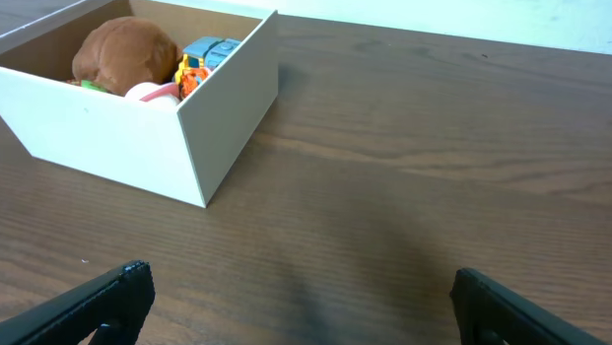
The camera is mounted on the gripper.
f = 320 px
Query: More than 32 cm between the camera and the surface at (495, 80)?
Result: Yes.
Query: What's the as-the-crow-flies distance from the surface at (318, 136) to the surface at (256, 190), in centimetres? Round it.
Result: About 10 cm.
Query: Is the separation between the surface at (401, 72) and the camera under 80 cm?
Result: Yes.
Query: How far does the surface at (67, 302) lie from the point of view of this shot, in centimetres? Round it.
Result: About 7 cm.
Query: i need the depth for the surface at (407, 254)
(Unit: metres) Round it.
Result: About 0.25 m.
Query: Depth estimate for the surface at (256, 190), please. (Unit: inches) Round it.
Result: About 11 in.
